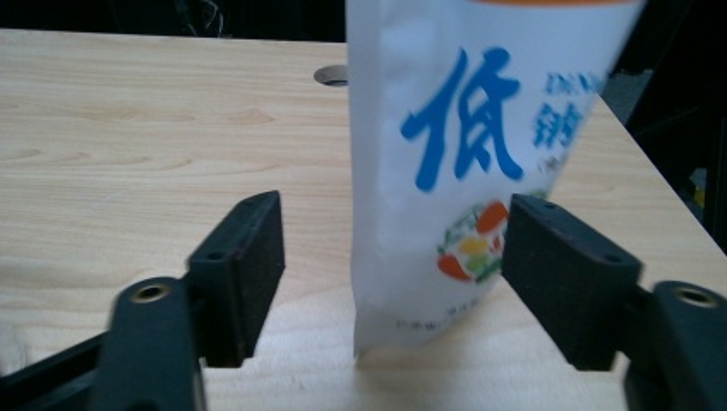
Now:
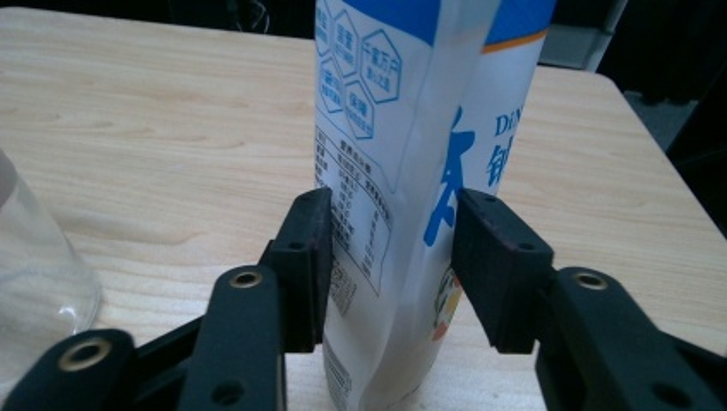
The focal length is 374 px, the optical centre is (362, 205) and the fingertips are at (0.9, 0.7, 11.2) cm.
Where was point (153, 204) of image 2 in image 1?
[90, 241]
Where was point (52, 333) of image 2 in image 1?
out of view
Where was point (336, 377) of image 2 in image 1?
out of view
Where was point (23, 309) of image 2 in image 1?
out of view
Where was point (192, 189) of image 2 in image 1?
[135, 219]
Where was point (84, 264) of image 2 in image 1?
[8, 322]
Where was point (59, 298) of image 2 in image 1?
out of view
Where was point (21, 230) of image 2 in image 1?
out of view
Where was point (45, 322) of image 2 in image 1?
out of view
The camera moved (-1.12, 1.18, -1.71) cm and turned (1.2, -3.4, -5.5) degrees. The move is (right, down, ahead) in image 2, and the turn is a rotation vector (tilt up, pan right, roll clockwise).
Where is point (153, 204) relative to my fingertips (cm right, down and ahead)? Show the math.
Same point in image 1: (90, 241)
Lens distortion: small
Without the rotation = (90, 241) rotated by (-1.2, 3.4, 5.5) degrees = (120, 223)
Shift in x = 120 - 153 = -33 px
Pixels from centre = 120 - 362 = -242 px
Depth = (focal length × move right - pixels from centre × move ahead) / shift = (374 × (-1.12) - (-242) × (-1.71)) / (-33) = (-418.88 - 413.82) / (-33) = -832.7 / (-33) = 25.2 cm
Right of the camera = (x - centre x) × depth / focal length = (153 - 362) × 25.2 / 374 = -14.1 cm
Down from the camera = (y - centre y) × depth / focal length = (204 - 205) × 25.2 / 374 = -0.1 cm
From the fingertips = (right, down, depth) - fingertips = (-14.1, -0.1, 25.2) - (0.9, 0.7, 11.2) = (-15.0, -0.8, 14.0) cm
Is that point where the fingertips would close? no
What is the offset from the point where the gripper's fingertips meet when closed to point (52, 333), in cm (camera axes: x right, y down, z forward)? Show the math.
Same point in image 1: out of view, so can't triangulate
Estimated depth ≈ 15.7 cm
Right of the camera ≈ -13.2 cm
Down from the camera ≈ 5.4 cm
From the fingertips = (right, down, depth) - fingertips = (-13.2, 5.4, 15.7) - (0.9, 0.7, 11.2) = (-14.1, 4.7, 4.5) cm
Is that point where the fingertips would close? no
